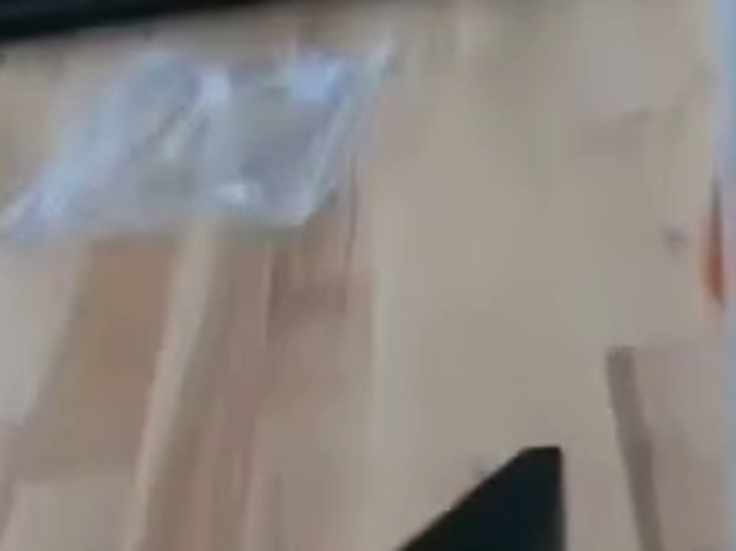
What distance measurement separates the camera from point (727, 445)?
366 mm

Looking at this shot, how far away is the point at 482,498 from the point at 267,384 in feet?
1.17

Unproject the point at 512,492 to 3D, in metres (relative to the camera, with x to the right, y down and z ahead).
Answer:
(0.013, 0.019, 0.094)

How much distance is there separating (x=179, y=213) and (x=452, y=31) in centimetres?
18.2

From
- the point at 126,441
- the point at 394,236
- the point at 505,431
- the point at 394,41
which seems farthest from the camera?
the point at 394,41

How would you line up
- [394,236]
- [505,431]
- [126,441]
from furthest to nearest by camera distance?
1. [394,236]
2. [126,441]
3. [505,431]

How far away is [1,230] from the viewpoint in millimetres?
564

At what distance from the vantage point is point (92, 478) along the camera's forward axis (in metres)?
0.43

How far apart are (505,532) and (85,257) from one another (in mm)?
469

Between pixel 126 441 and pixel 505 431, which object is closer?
pixel 505 431

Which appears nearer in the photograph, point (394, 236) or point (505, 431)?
point (505, 431)

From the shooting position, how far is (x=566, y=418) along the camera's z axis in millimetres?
393

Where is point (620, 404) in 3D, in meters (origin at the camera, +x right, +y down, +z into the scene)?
(0.092, 0.048, 0.391)

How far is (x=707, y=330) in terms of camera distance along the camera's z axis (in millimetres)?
407

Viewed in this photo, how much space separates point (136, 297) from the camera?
1.656ft

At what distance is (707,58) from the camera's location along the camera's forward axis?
542 mm

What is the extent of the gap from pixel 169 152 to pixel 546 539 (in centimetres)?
51.5

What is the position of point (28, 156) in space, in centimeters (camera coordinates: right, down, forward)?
(-16.4, -5.9, 60.8)

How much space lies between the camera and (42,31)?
2.295 feet

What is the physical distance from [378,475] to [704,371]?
0.12 metres

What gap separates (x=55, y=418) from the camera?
459mm

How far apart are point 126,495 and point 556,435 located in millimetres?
156
